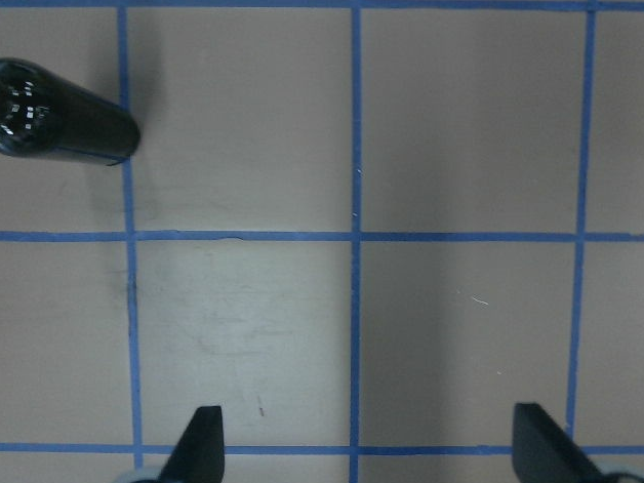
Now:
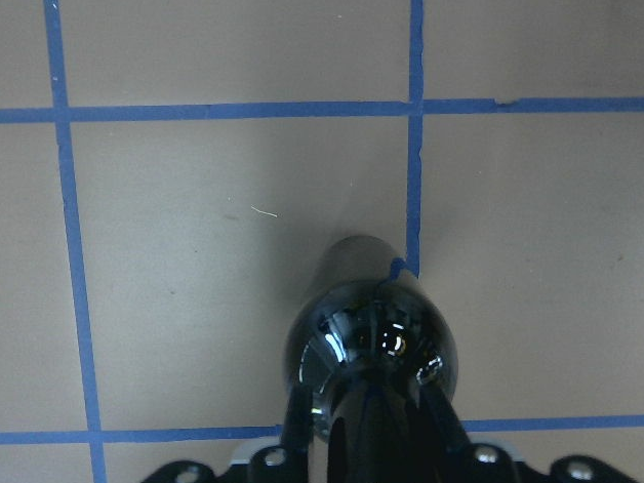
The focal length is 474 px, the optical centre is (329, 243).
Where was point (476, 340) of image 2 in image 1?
[615, 389]
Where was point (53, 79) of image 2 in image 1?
[353, 214]
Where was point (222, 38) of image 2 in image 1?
[461, 193]
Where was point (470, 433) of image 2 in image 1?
[609, 454]
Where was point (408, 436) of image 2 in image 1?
out of view
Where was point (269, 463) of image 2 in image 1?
on the gripper
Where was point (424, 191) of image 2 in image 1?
[583, 289]
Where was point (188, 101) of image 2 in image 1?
[436, 230]
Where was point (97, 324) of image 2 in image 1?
[363, 372]
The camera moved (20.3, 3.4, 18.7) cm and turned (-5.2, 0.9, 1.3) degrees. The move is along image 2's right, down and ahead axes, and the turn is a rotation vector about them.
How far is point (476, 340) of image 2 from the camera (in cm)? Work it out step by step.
Match in image 1: (615, 389)
Lens distortion: small
Corrected for the turn = (615, 389) rotated by (5.2, -0.9, -1.3) degrees = (601, 336)
Disparity in x = 601 - 476 = 125 px
Pixels from centre = 601 - 329 = 272 px
Depth = (focal length · move right - pixels from centre · move ahead) / disparity = (474 · 20.3 - 272 · 18.7) / 125 = (9622.2 - 5086.4) / 125 = 4535.8 / 125 = 36.3 cm
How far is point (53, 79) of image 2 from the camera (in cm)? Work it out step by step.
Match in image 1: (353, 214)
Lens distortion: small
Corrected for the turn = (353, 214) rotated by (5.2, -0.9, -1.3) degrees = (345, 170)
Disparity in x = 345 - 53 = 292 px
Pixels from centre = 345 - 329 = 16 px
Depth = (focal length · move right - pixels from centre · move ahead) / disparity = (474 · 20.3 - 16 · 18.7) / 292 = (9622.2 - 299.2) / 292 = 9323 / 292 = 31.9 cm
